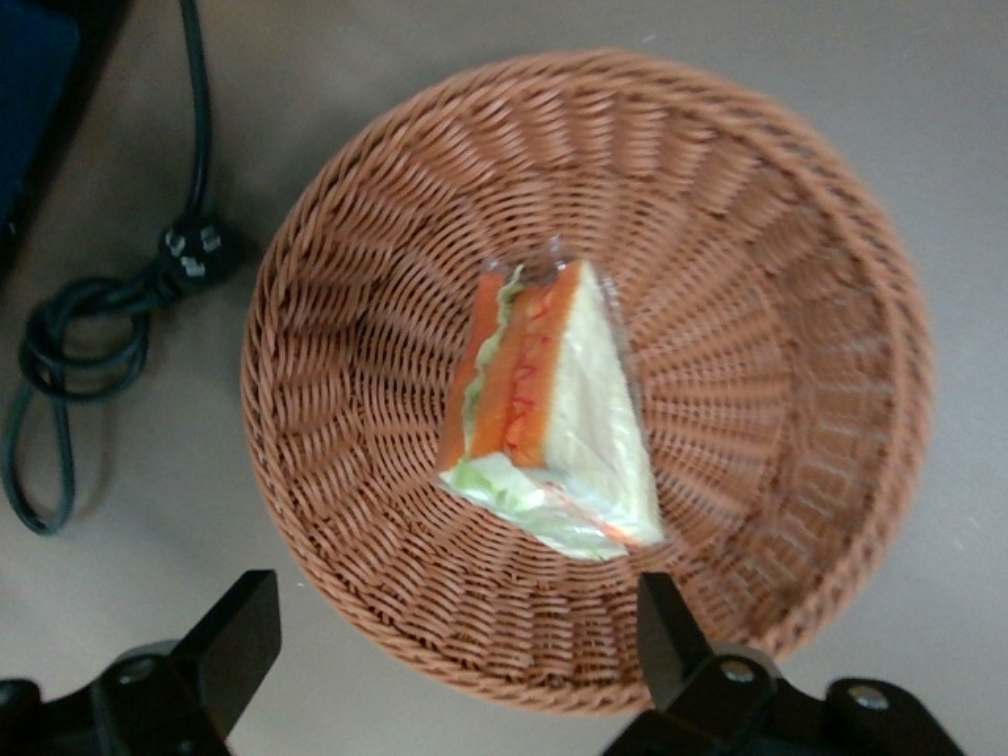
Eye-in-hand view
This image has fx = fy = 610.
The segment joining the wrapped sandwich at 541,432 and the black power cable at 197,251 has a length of 20.6 centimetres.
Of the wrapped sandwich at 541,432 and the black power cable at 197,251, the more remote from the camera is the black power cable.
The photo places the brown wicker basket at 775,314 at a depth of 28.3 centimetres.
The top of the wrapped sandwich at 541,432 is 12.9 centimetres above the work surface.
